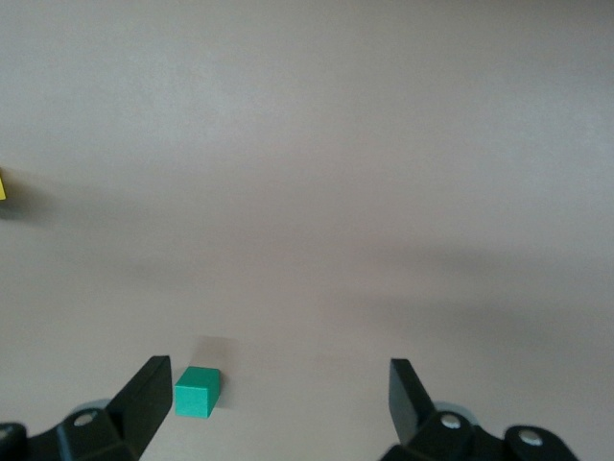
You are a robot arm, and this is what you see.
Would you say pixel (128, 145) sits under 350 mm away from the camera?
no
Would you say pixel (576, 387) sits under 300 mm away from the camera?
no
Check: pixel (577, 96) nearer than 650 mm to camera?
yes
